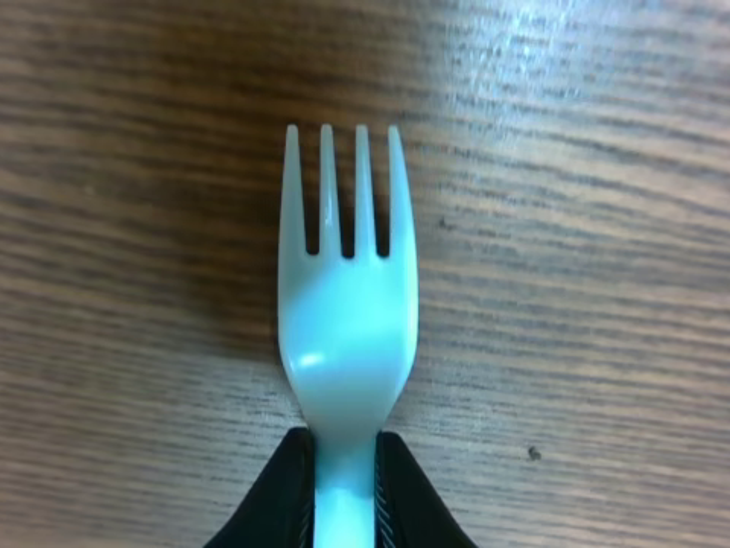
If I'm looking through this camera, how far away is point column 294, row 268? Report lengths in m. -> Roughly 0.090 m.
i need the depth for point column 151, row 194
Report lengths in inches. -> 3.4 in from the camera.
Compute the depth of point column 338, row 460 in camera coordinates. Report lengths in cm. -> Roughly 9.6 cm.
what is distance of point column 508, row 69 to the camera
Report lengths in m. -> Close to 0.081 m.
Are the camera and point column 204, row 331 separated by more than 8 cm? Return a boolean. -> true
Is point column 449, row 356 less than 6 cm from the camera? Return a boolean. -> false
